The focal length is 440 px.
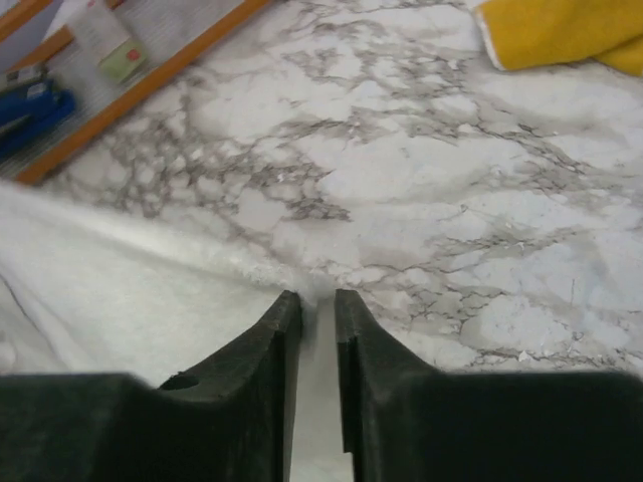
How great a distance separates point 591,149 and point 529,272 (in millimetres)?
120

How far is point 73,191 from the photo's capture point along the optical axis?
21.40 inches

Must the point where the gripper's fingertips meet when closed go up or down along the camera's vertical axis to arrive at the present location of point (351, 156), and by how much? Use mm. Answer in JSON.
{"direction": "up", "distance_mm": 103}

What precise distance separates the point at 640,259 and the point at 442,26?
0.942ft

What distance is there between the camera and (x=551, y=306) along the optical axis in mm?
337

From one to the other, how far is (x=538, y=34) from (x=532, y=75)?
37mm

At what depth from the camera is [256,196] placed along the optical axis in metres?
0.454

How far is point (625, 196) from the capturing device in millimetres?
340

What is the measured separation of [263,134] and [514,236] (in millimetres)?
276

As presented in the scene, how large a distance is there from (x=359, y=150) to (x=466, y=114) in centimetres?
10.7

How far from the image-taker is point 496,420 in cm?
3.1

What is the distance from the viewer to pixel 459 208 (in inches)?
15.04

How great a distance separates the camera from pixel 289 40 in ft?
1.629

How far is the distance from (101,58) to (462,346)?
0.504 meters

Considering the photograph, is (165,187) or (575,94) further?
(165,187)

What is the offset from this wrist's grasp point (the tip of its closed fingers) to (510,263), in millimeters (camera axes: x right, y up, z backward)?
(158, 0, -206)

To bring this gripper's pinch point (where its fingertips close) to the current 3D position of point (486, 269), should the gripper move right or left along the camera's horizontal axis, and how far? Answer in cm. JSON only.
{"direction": "right", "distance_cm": 14.0}

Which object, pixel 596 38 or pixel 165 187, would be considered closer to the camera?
pixel 596 38

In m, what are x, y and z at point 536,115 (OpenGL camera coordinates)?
(0.193, 0.112, -0.382)

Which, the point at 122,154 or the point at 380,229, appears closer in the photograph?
the point at 380,229

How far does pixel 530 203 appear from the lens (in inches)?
14.29

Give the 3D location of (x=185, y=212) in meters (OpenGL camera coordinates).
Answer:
(-0.147, 0.031, -0.479)

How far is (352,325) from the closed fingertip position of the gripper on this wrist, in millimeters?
43

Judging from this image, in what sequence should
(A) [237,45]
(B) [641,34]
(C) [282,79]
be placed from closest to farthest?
(B) [641,34], (C) [282,79], (A) [237,45]

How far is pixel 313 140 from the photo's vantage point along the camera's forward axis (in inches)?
17.74

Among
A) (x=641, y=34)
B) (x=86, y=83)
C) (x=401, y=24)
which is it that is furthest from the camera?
(x=86, y=83)

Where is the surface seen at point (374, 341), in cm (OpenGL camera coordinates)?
(1.2, -2.2, -9.5)
